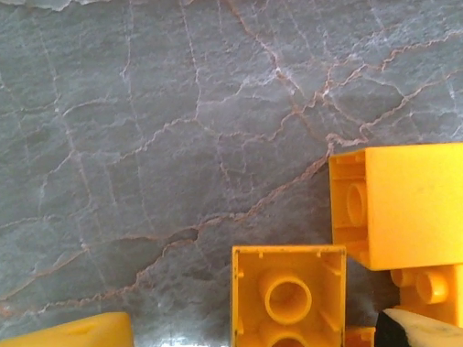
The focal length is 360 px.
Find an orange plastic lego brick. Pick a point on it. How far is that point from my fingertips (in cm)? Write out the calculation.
Where the fingertips would meet: at (247, 330), depth ≈ 9.4 cm
Orange plastic lego brick: at (414, 205), depth ≈ 9.2 cm
Ahead = object depth - fingertip depth = 9.2 - 9.4 = -0.2 cm
Right of the fingertips ≈ 4.3 cm
Down from the fingertips ≈ -3.2 cm
Total distance = sqrt(ahead^2 + right^2 + down^2) = sqrt((-0.2)^2 + 4.3^2 + (-3.2)^2) = 5.4 cm
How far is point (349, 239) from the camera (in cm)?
11.1
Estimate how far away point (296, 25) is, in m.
0.119
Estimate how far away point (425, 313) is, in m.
0.107
